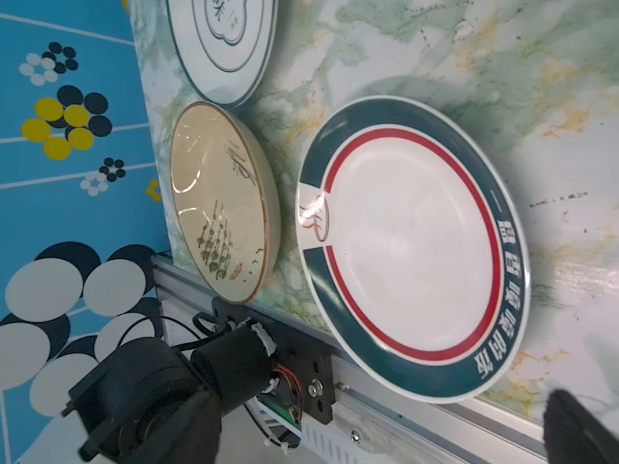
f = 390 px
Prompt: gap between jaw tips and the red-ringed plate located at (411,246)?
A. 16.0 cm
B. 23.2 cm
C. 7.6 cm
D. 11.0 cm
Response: A.

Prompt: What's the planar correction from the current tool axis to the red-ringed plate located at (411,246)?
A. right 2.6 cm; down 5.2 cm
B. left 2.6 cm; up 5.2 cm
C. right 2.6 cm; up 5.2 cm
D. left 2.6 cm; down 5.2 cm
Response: A.

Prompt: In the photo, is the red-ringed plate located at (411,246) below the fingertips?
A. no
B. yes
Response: A.

